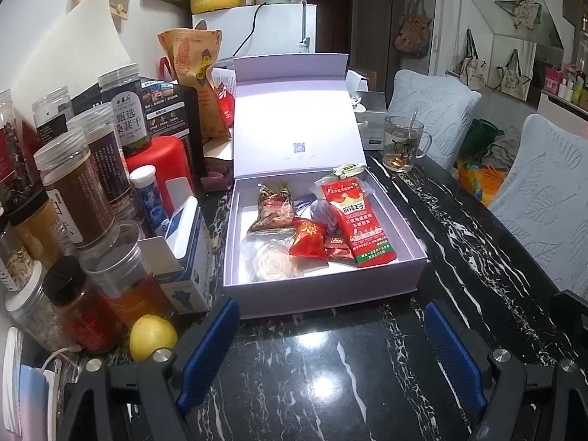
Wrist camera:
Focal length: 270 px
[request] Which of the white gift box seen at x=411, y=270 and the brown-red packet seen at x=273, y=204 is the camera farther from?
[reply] the brown-red packet
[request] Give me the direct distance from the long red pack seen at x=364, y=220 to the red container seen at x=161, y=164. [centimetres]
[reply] around 27.6 centimetres
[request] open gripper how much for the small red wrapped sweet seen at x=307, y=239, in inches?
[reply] around 1.6 inches
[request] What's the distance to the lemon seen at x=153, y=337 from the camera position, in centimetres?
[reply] around 19.4 centimetres
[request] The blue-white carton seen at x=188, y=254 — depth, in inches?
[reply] around 9.6 inches
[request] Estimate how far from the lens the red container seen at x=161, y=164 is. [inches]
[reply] around 10.7 inches
